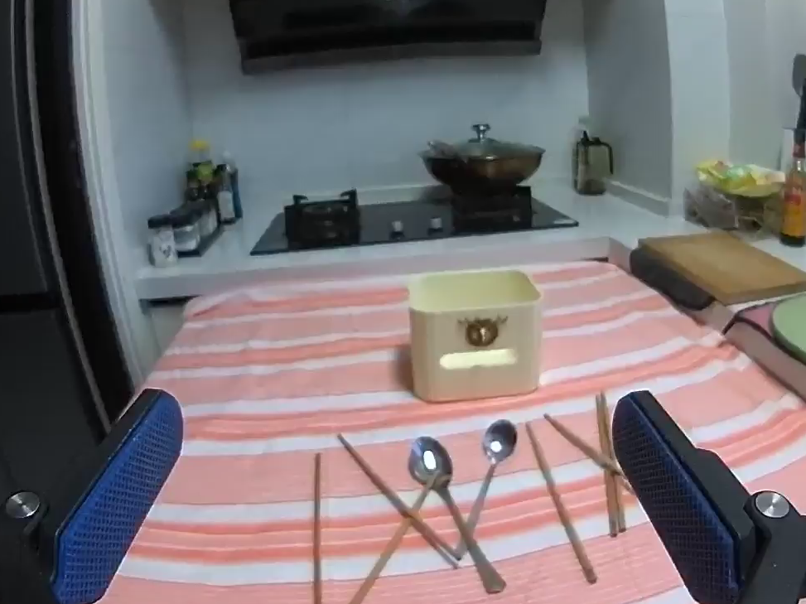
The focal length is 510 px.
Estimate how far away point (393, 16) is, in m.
1.31
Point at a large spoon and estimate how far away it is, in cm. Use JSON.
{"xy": [430, 461], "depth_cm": 48.3}
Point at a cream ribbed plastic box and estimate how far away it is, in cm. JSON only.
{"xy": [475, 326], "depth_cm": 58.6}
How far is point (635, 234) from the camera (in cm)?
105.1
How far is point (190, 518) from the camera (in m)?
0.43
